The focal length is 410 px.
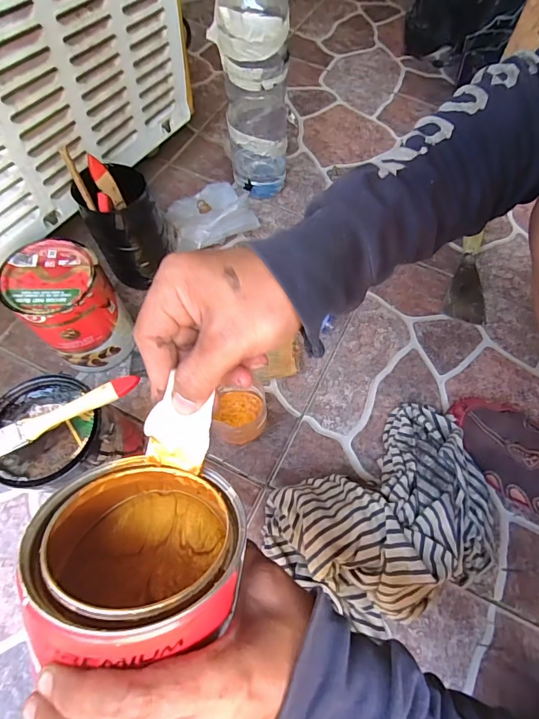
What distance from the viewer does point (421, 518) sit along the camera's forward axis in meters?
0.393

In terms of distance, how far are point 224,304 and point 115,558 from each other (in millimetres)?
173

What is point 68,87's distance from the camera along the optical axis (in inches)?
18.03

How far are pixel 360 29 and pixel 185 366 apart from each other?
3.617ft

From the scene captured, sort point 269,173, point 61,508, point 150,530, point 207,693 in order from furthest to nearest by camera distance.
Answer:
1. point 269,173
2. point 150,530
3. point 61,508
4. point 207,693

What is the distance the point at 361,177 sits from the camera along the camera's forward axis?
0.223 m

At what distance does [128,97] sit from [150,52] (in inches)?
2.56

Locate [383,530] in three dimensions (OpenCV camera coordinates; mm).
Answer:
(109, 158, 375)

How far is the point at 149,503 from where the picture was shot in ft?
0.917

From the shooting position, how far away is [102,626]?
0.181 m

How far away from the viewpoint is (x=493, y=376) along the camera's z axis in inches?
21.25

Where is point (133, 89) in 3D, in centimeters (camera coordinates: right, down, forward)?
(-17.2, -35.3, 53.7)

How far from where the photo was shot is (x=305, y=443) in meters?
0.503

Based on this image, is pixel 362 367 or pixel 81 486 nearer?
pixel 81 486

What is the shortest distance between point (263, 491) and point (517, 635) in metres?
0.306

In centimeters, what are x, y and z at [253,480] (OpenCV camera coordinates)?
(-1.4, 14.1, 48.6)

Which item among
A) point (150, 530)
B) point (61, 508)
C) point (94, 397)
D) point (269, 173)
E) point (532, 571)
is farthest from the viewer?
point (269, 173)

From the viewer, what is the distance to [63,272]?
1.513 feet

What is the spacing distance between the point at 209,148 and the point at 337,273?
643mm

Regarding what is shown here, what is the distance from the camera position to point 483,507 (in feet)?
1.371

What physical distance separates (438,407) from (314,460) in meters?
0.179

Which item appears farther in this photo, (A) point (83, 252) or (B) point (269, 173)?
(B) point (269, 173)

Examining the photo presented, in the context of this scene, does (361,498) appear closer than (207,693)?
No
